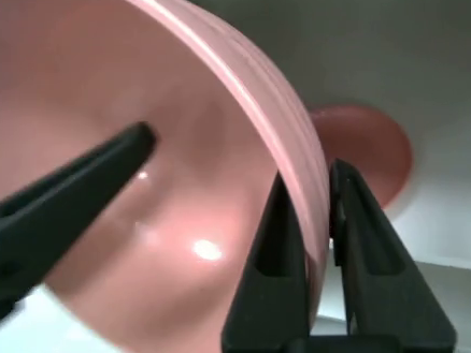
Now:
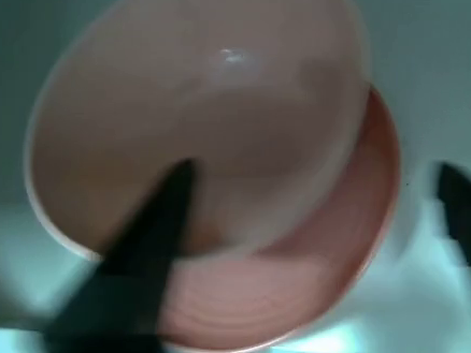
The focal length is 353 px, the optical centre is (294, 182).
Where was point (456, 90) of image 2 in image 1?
[447, 145]
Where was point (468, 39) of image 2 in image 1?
[457, 124]
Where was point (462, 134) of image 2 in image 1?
[447, 163]
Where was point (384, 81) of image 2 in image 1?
[416, 134]
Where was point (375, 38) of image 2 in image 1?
[416, 114]
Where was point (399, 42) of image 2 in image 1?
[426, 119]
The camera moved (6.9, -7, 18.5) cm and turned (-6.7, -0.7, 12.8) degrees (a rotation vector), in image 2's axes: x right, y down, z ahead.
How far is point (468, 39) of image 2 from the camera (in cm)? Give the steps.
Same point in image 1: (457, 124)
Lens distortion: small
Corrected for the turn = (457, 124) rotated by (6.7, 0.7, -12.8) degrees = (445, 43)
Disparity in x = 445 − 468 = -23 px
Pixels from centre = 445 − 294 = 151 px
Depth = (focal length × move right − pixels from centre × move ahead) ÷ disparity = (353 × 6.9 − 151 × 18.5) ÷ (-23) = (2435.7 − 2793.5) ÷ (-23) = -357.8 ÷ (-23) = 15.6 cm
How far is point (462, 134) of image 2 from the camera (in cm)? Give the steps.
Same point in image 1: (447, 163)
Lens distortion: small
Corrected for the turn = (447, 163) rotated by (6.7, 0.7, -12.8) degrees = (442, 86)
Disparity in y = 86 − 134 = -48 px
Pixels from centre = 86 − 182 = -96 px
Depth = (focal length × move down − pixels from centre × move ahead) ÷ disparity = (353 × (-7) − (-96) × 18.5) ÷ (-48) = (-2471 − (-1776)) ÷ (-48) = -695 ÷ (-48) = 14.5 cm
